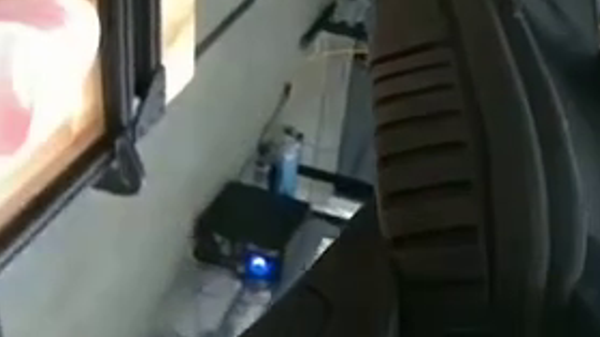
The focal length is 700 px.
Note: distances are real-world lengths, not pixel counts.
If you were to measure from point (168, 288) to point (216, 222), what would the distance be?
1.258ft

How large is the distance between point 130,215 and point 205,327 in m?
1.06

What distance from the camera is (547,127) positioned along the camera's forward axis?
0.09 meters

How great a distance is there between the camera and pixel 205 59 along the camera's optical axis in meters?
3.13

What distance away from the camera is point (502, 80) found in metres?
0.09

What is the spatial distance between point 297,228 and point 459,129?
3586 mm

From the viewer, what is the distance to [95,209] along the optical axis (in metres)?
2.60

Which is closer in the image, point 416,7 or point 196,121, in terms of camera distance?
point 416,7

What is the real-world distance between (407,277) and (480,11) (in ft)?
0.13

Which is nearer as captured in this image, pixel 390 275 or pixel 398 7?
pixel 390 275

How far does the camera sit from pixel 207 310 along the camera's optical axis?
147.94 inches

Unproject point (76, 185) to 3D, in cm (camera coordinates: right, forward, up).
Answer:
(-19.2, 65.5, -1.3)

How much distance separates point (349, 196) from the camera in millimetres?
4679

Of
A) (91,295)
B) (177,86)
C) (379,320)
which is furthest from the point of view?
(91,295)

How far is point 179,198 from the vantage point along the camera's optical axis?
331.5 centimetres

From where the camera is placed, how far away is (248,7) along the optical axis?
11.326ft

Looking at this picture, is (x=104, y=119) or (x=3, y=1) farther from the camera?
(x=104, y=119)

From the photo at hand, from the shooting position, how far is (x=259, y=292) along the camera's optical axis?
368.9 cm

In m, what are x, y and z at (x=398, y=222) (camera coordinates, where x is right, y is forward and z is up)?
(0.012, 0.088, -0.007)

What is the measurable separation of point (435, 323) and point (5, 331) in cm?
241.5

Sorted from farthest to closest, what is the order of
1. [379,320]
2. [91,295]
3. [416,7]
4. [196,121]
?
[196,121], [91,295], [416,7], [379,320]

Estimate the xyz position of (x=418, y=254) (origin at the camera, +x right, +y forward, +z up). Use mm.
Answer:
(15, 86, -10)

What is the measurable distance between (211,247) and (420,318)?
3.60 metres
